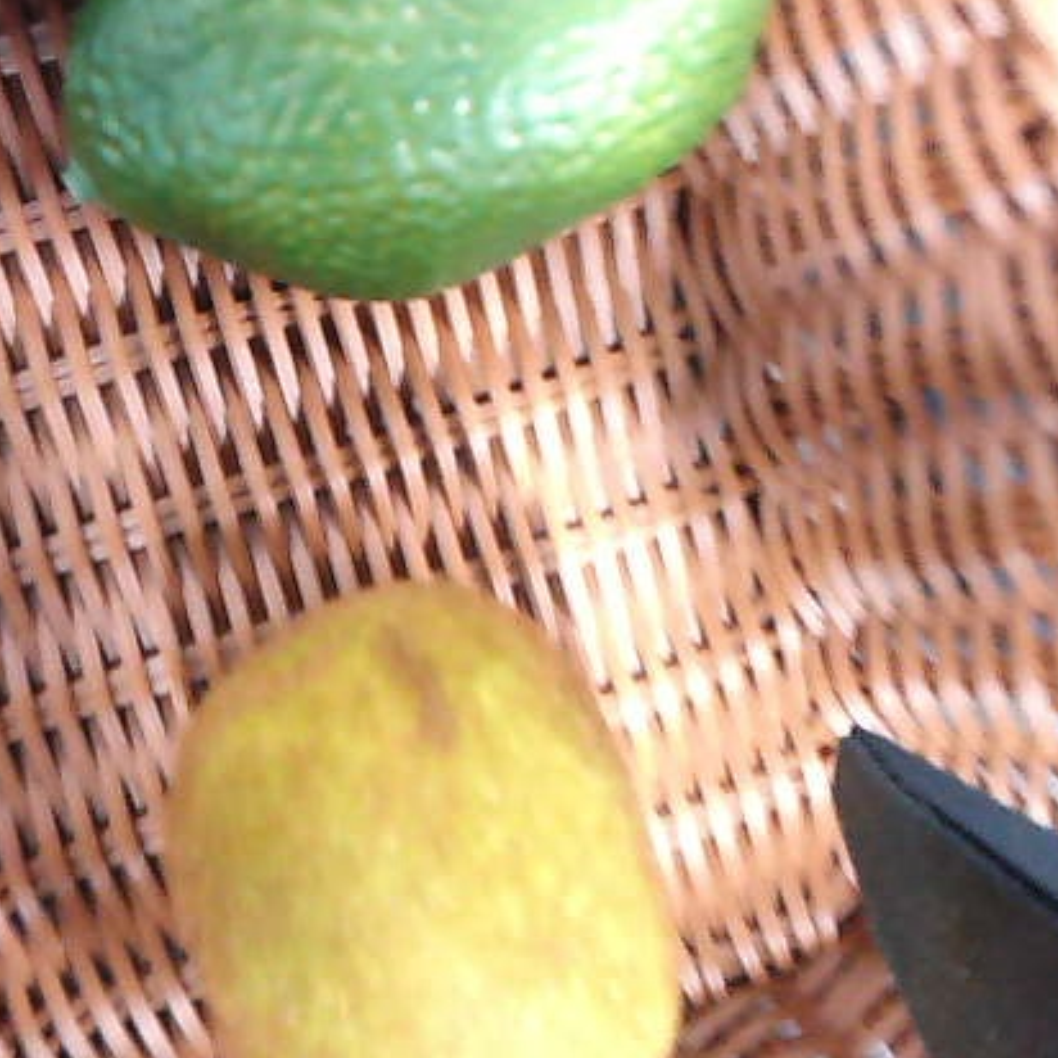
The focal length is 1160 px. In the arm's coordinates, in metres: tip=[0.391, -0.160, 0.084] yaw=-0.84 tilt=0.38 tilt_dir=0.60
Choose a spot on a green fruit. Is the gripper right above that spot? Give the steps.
Green fruit: pixel (417, 78)
Going straight down, the gripper lands at: (417, 758)
Gap right in the image ~ 0.001 m
Gap up in the image ~ 0.073 m
Image right, in the arm's axes = (cos(yaw), sin(yaw)) = (cos(-0.84), sin(-0.84)) = (0.667, -0.745)
Image up, in the arm's axes = (-sin(yaw), cos(yaw)) = (0.745, 0.667)
Move = gap right * image right + gap up * image up = 0.001 * (0.667, -0.745) + 0.073 * (0.745, 0.667) = (0.055, 0.048) m
Goal = tip + move = (0.391, -0.160) + (0.055, 0.048) = (0.446, -0.112) m
Length of the move = sqrt(0.055**2 + 0.048**2) = 0.073 m
Lined up (within 0.02 m)? 0.073 >= 0.02, so no
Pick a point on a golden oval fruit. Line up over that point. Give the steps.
Golden oval fruit: pixel (417, 856)
Going straight down, the gripper lands at: (417, 758)
Gap right in the image ~ 0.001 m
Gap up in the image ~ -0.010 m
Image right, in the arm's axes = (cos(yaw), sin(yaw)) = (cos(-0.84), sin(-0.84)) = (0.667, -0.745)
Image up, in the arm's axes = (-sin(yaw), cos(yaw)) = (0.745, 0.667)
Move = gap right * image right + gap up * image up = 0.001 * (0.667, -0.745) + (-0.010) * (0.745, 0.667) = (-0.007, -0.007) m
Goal = tip + move = (0.391, -0.160) + (-0.007, -0.007) = (0.384, -0.167) m
Length of the move = sqrt((-0.007)**2 + (-0.007)**2) = 0.010 m
Already lined up (within 0.02 m)? 0.010 < 0.02, so yes
